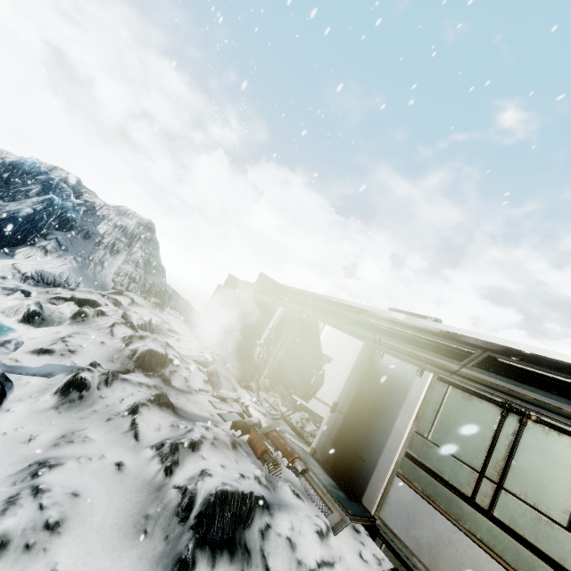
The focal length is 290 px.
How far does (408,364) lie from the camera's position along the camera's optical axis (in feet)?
19.0

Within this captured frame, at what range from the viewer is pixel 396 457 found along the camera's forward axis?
16.8ft

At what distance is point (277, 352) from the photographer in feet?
32.1

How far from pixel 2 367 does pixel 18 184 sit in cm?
1550

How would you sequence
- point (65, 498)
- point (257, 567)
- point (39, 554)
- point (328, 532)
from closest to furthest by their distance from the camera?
point (39, 554), point (65, 498), point (257, 567), point (328, 532)

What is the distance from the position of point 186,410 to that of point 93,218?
1837 cm

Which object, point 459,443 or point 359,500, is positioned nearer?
point 459,443

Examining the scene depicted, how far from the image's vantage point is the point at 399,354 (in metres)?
6.29

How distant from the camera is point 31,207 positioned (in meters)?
14.9

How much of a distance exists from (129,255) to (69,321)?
33.3ft

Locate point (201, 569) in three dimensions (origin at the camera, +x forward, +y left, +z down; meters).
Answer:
(3.11, 0.92, 3.09)

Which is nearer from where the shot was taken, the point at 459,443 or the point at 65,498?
the point at 65,498

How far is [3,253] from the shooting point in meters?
12.9

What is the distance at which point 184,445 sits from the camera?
4.12 metres

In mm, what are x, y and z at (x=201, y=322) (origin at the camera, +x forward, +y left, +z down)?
(16594, 4900, 2152)

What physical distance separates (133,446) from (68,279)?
1233cm

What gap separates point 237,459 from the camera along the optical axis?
4562 millimetres

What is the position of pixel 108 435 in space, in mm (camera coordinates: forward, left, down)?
(4336, 2690, 2283)

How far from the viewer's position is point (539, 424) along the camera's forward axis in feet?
12.5

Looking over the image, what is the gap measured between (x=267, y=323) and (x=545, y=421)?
769 cm

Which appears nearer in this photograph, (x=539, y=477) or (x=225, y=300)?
(x=539, y=477)

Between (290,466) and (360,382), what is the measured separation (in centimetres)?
224

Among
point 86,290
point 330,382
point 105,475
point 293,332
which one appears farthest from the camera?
point 86,290
